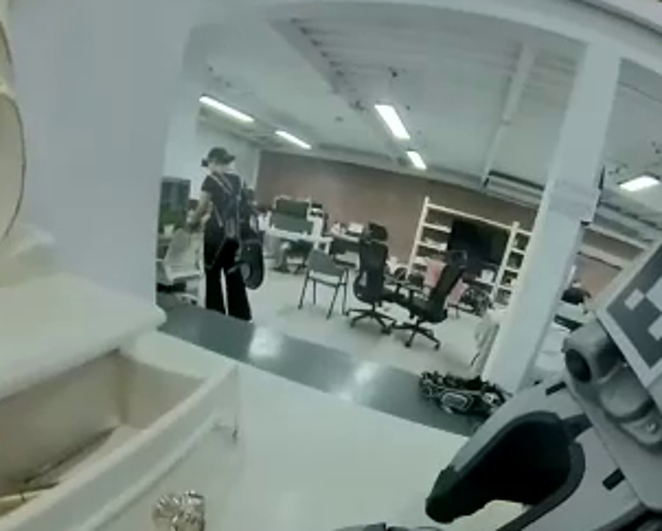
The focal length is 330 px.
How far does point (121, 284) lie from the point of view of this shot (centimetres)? Approximately 36.5 cm.
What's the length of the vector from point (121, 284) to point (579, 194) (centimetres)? Approximately 218.5 cm.
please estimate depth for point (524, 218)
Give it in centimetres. Approximately 425.9 cm.
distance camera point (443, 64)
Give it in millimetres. Approximately 2828 mm.
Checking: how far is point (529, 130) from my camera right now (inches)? Approximately 134.5 in.
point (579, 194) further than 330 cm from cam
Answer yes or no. No.
